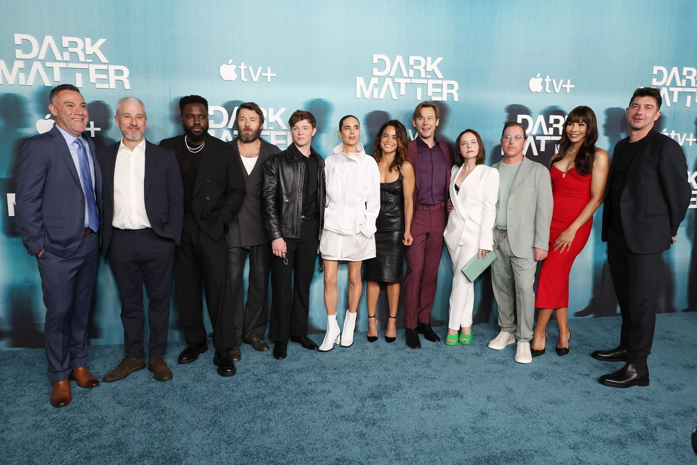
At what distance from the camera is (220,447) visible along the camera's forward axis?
2418mm

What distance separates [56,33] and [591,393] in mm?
4806

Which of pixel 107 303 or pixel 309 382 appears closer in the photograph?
pixel 309 382

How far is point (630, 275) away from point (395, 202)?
1.83 m

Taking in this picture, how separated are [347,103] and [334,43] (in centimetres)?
52

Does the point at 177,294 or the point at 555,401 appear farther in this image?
the point at 177,294

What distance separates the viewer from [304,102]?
3930 millimetres

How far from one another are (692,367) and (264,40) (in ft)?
14.4

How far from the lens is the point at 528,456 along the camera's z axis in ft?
7.77

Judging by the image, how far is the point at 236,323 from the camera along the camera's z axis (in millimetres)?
3748

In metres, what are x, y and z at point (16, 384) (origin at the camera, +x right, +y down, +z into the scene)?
(-2.35, 1.08, 3.13)

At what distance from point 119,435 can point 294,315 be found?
1.56 m

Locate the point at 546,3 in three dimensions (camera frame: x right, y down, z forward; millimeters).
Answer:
(1893, -2195, 4219)

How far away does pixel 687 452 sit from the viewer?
2424 millimetres

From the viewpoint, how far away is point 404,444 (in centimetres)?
246

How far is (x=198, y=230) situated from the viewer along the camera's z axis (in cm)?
328

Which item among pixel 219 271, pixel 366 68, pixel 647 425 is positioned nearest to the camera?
pixel 647 425

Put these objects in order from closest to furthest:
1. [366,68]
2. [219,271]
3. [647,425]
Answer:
[647,425]
[219,271]
[366,68]

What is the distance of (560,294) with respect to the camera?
3.68 m

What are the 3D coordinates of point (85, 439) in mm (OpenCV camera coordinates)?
(-1484, 1170, 2490)

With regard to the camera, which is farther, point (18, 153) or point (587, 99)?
point (587, 99)

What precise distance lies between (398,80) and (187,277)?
2.52m

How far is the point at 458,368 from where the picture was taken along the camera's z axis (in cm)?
341
